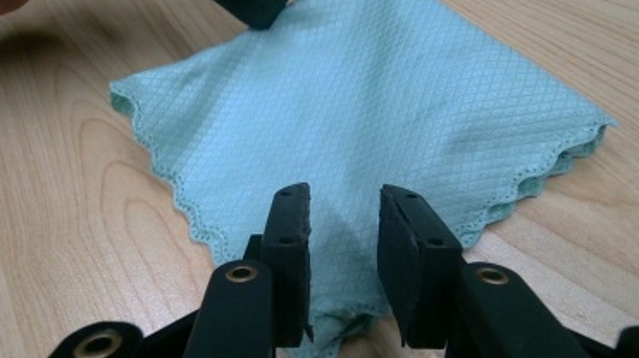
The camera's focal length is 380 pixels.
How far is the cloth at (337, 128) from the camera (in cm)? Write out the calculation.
Physical size ≈ 11.6 cm
Edge pixels: (199, 241), (469, 22)
Apparent size = √((469 − 199)² + (241 − 22)²) = 348 px
Distance from the camera = focal length × physical size ÷ apparent size = 380 × 11.6 ÷ 348 = 12.7 cm
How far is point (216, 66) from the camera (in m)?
0.142
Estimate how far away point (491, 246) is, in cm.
10.8
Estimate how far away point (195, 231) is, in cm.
11.8
